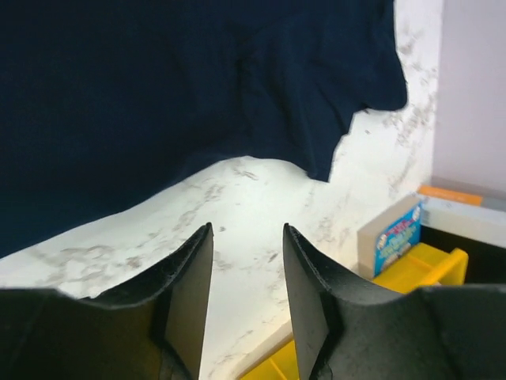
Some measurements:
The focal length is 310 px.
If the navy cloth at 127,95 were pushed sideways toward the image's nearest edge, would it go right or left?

left

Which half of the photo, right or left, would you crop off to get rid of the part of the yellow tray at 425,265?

right

